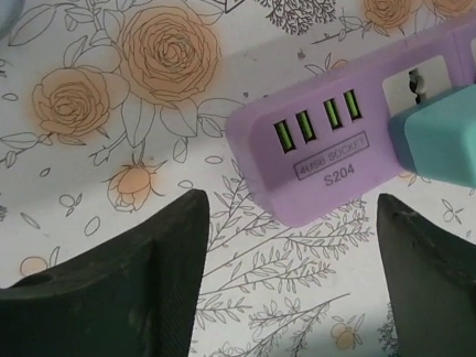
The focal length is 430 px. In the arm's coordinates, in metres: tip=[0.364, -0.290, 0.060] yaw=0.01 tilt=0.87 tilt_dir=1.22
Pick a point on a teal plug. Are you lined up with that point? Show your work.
Teal plug: pixel (472, 137)
Where the gripper would land if lowered vertically: (274, 192)
Gap right in the picture ≈ 0.052 m
Gap up in the picture ≈ 0.022 m
Picture right, in the arm's axes = (cos(yaw), sin(yaw)) = (cos(0.01), sin(0.01)) = (1.000, 0.010)
Picture up, in the arm's axes = (-sin(yaw), cos(yaw)) = (-0.010, 1.000)
Move = gap right × picture right + gap up × picture up = 0.052 × (1.000, 0.010) + 0.022 × (-0.010, 1.000) = (0.052, 0.023) m
New position = tip + move = (0.364, -0.290) + (0.052, 0.023) = (0.416, -0.267) m
Length of the move = √(0.052² + 0.023²) = 0.057 m
Lined up (within 0.02 m)? 0.057 ≥ 0.02, so no
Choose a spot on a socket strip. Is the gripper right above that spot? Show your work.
Socket strip: pixel (310, 144)
Where the gripper would land if lowered vertically: (274, 192)
Gap right in the picture ≈ 0.015 m
Gap up in the picture ≈ 0.018 m
Picture right, in the arm's axes = (cos(yaw), sin(yaw)) = (cos(0.01), sin(0.01)) = (1.000, 0.010)
Picture up, in the arm's axes = (-sin(yaw), cos(yaw)) = (-0.010, 1.000)
Move = gap right × picture right + gap up × picture up = 0.015 × (1.000, 0.010) + 0.018 × (-0.010, 1.000) = (0.015, 0.018) m
New position = tip + move = (0.364, -0.290) + (0.015, 0.018) = (0.379, -0.272) m
Length of the move = √(0.015² + 0.018²) = 0.023 m
Lined up (within 0.02 m)? 0.023 ≥ 0.02, so no
